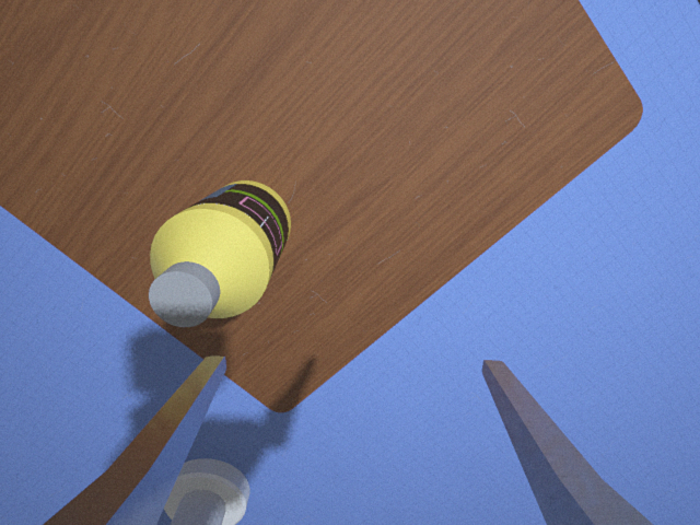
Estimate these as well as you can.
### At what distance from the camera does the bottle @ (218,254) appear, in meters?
0.202

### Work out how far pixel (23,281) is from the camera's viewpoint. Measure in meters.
0.335

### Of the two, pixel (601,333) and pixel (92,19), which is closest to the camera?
pixel (92,19)

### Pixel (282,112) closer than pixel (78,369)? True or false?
True

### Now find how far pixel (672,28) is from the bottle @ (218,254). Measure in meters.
0.349

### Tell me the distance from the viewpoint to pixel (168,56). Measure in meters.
0.274

